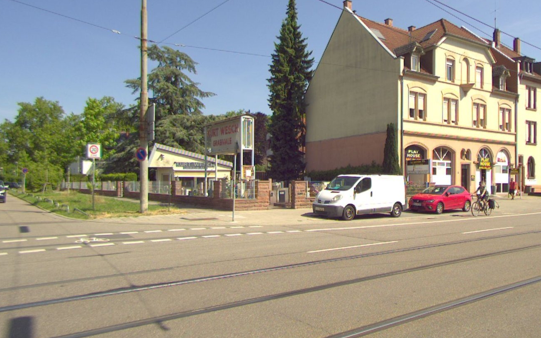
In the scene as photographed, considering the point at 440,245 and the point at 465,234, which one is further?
the point at 465,234

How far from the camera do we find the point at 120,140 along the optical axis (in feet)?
223

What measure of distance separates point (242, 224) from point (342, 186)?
536 cm

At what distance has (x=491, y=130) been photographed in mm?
36126

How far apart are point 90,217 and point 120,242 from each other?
6.66 m

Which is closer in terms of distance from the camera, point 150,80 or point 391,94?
point 391,94

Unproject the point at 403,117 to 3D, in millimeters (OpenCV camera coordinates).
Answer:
(10079, -3704, 30434)

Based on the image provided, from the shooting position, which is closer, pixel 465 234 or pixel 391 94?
pixel 465 234

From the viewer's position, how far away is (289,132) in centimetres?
4027

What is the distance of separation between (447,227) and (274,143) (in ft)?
96.0

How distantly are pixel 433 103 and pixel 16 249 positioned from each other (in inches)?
1201

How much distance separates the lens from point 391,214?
18.7 m

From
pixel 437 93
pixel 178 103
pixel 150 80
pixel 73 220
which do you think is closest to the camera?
pixel 73 220

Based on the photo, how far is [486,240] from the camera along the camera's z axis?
9.68 m

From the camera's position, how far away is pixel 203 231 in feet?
38.1

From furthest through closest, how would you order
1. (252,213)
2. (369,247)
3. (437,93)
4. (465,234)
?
(437,93)
(252,213)
(465,234)
(369,247)

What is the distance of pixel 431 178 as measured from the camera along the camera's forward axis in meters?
32.4

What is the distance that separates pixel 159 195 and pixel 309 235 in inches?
752

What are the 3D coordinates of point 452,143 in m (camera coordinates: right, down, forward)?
(15.22, -2.07, 33.28)

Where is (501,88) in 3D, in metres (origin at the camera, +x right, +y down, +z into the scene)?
(21.24, -7.08, 36.41)

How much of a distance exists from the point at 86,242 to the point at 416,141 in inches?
1052

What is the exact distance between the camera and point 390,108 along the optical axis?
30483mm

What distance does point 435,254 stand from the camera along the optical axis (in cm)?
793
